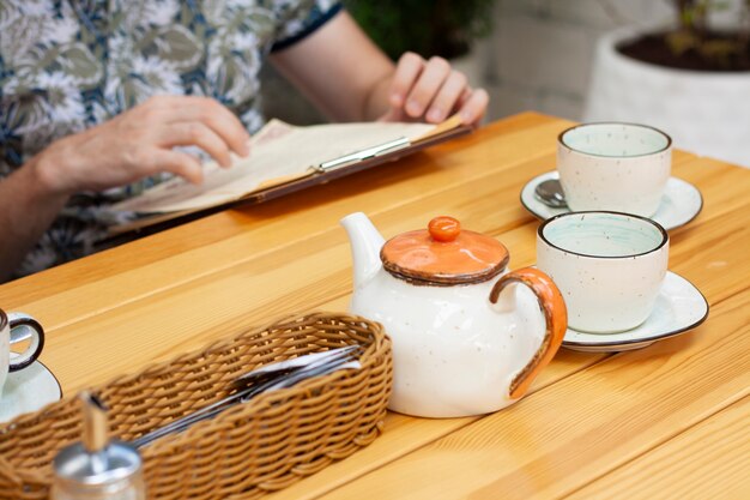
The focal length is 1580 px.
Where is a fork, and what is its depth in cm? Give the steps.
Pixel: (265, 384)
Endpoints: (131, 441), (361, 345)
Apparent size = sqrt((361 - 131)^2 + (441 - 345)^2) = 249 px
Physical size: about 16.0 cm
Depth = focal length * physical size / apparent size = 1580 * 16.0 / 249 = 101.5 cm
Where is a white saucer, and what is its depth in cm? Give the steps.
Pixel: (665, 216)
Endpoints: (521, 197), (701, 204)
Apparent size = sqrt((701 - 521)^2 + (204 - 197)^2) = 180 px
Physical size: about 15.5 cm
Depth = focal length * physical size / apparent size = 1580 * 15.5 / 180 = 136.1 cm
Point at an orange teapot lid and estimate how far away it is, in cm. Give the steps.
Pixel: (443, 254)
Endpoints: (380, 253), (508, 255)
Apparent size = sqrt((508 - 380)^2 + (255 - 253)^2) = 128 px
Physical size: about 8.5 cm
Depth = focal length * physical size / apparent size = 1580 * 8.5 / 128 = 104.9 cm
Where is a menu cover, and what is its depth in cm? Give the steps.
Pixel: (286, 166)
Endpoints: (114, 209), (459, 119)
Apparent size = sqrt((459 - 114)^2 + (209 - 119)^2) = 357 px
Physical size: about 34.0 cm
Depth = focal length * physical size / apparent size = 1580 * 34.0 / 357 = 150.5 cm
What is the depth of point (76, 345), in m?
1.168
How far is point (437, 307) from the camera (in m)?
1.025
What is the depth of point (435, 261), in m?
1.038
